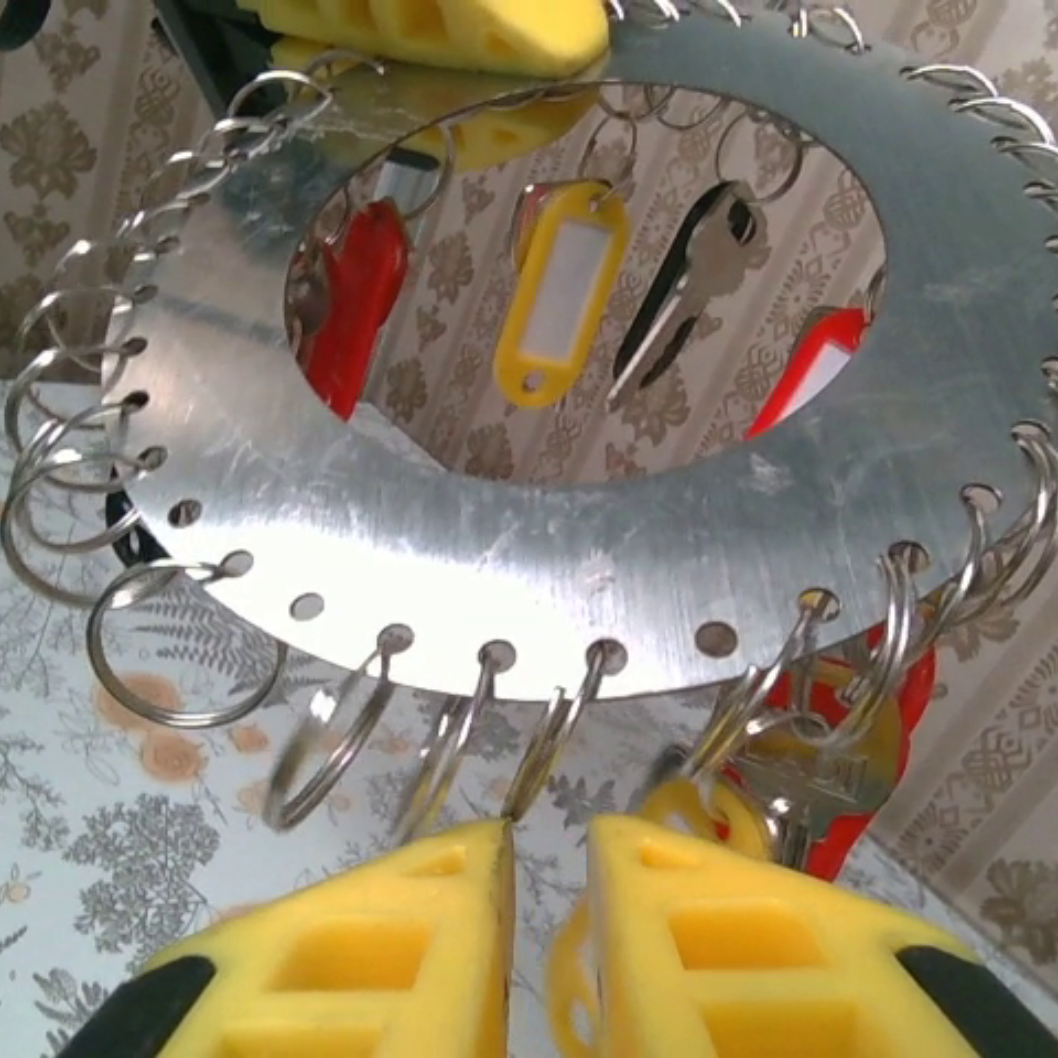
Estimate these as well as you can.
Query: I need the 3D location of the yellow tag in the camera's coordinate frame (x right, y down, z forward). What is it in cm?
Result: (0.5, -5.2, 18.5)
